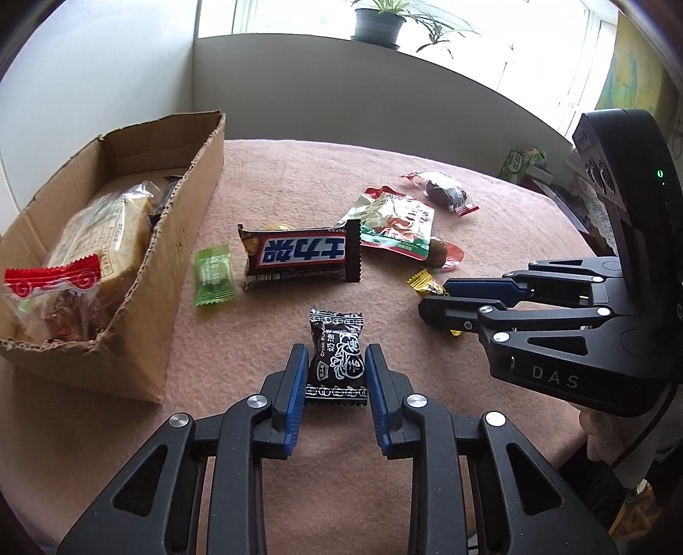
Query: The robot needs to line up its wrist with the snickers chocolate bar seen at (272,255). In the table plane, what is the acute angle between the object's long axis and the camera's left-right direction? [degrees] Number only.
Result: 19
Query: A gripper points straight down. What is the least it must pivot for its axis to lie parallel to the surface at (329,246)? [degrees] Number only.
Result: 51
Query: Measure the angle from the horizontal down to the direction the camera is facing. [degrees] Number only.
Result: 47
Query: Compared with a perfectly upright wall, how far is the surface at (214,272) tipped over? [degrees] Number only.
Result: 87
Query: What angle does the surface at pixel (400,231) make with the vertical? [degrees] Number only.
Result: 77
